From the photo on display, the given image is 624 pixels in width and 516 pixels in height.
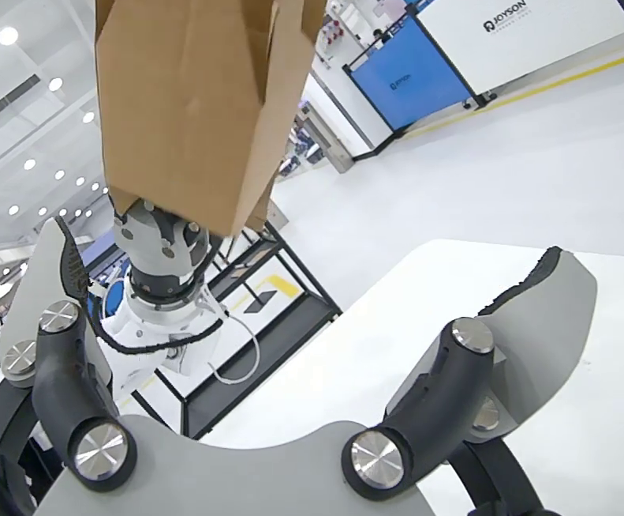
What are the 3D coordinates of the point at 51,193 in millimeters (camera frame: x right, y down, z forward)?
(-3793, -877, 5006)

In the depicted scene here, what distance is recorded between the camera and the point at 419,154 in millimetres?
3568

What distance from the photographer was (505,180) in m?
2.147

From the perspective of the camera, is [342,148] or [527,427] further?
[342,148]

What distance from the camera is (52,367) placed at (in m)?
0.072

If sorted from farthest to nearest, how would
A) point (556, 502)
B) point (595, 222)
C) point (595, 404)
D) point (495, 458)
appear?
1. point (595, 222)
2. point (595, 404)
3. point (556, 502)
4. point (495, 458)

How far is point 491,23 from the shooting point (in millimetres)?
2632

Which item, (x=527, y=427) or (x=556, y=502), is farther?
(x=527, y=427)

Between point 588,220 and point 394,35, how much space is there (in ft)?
8.490

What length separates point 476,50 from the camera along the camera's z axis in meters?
2.882

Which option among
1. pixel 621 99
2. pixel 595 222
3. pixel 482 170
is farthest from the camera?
pixel 482 170

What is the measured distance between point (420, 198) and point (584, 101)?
1.086 meters

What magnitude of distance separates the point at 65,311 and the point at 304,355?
0.641m

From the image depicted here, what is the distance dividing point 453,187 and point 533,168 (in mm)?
529

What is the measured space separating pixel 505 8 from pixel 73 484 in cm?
327.5

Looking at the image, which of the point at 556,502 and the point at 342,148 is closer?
the point at 556,502

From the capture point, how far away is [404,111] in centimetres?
394.3

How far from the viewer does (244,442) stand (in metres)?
0.616

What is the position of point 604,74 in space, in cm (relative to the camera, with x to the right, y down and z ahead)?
(174.0, -106.9, 226.0)

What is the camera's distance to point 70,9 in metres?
3.743

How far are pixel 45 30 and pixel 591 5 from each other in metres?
5.191

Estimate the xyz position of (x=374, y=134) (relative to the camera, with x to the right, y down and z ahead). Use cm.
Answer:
(68.8, -139.4, 432.7)

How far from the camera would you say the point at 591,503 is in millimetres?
283
